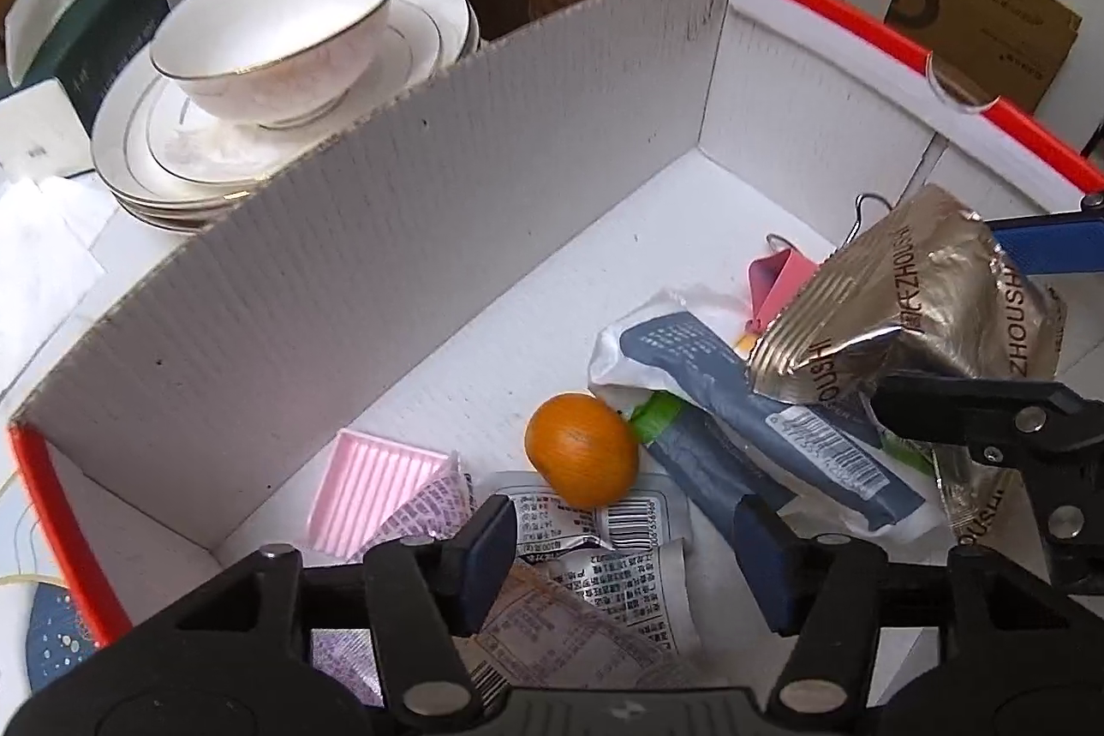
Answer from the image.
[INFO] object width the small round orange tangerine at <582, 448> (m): 0.04
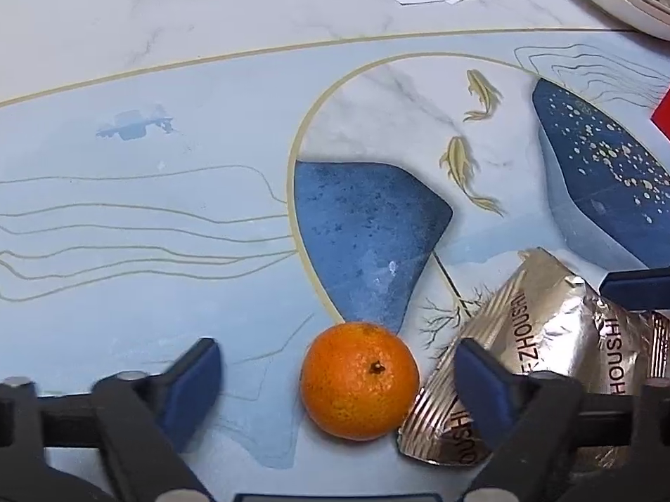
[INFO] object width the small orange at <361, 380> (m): 0.04
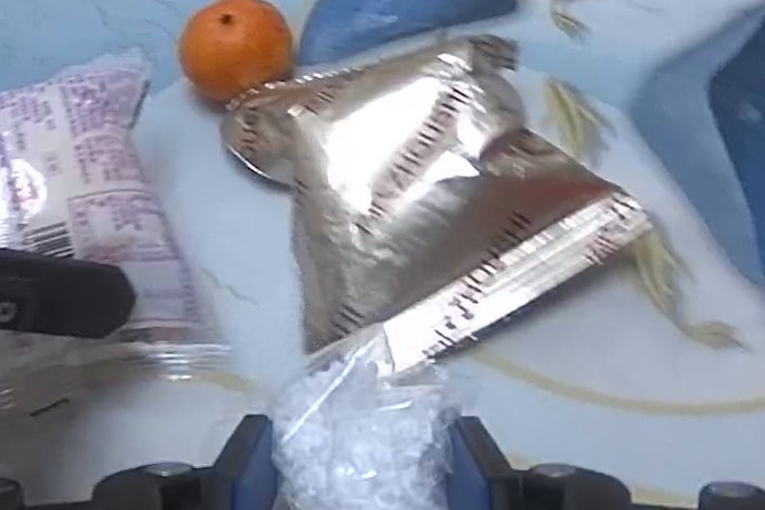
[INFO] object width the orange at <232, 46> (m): 0.04
